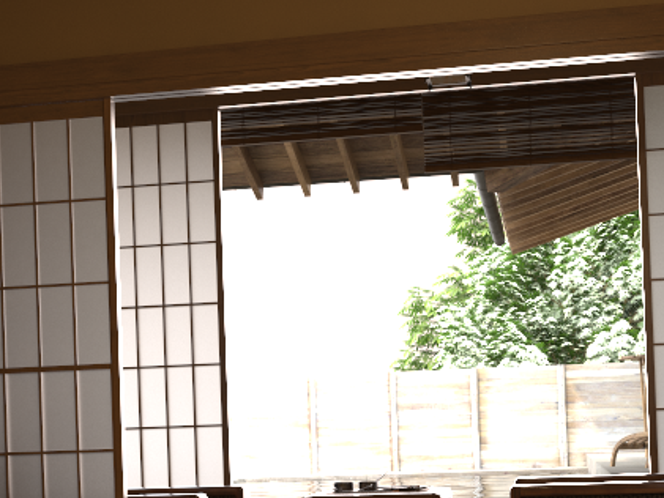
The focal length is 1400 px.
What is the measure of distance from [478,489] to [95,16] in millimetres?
4842

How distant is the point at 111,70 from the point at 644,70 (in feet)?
8.41

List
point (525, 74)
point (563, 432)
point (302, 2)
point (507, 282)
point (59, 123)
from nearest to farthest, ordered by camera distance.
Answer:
point (302, 2)
point (525, 74)
point (59, 123)
point (563, 432)
point (507, 282)

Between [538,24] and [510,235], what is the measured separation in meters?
5.93

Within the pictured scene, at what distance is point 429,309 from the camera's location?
20.9 meters

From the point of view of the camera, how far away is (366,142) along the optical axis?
791 cm

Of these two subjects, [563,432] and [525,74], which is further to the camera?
[563,432]

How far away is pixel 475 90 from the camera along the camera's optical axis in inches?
257

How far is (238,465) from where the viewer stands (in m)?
12.6

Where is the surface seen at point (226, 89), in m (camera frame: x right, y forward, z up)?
(-0.37, 4.92, 0.55)

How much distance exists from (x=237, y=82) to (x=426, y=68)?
0.65 metres

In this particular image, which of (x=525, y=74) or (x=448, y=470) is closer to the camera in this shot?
(x=525, y=74)

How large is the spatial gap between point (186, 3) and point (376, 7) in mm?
658

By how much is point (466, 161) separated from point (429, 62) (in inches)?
68.8

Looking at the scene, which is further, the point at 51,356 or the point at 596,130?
the point at 51,356

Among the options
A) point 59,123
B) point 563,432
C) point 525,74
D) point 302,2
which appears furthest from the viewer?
point 563,432

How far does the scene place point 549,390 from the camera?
40.2ft

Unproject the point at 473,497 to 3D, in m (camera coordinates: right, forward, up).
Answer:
(0.81, 7.86, -1.41)

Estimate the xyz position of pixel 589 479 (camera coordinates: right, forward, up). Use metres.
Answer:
(1.04, 5.60, -0.93)

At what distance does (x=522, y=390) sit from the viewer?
12.3 metres

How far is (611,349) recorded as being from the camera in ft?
53.0

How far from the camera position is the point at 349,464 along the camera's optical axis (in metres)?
12.4

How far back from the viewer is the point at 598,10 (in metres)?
4.71
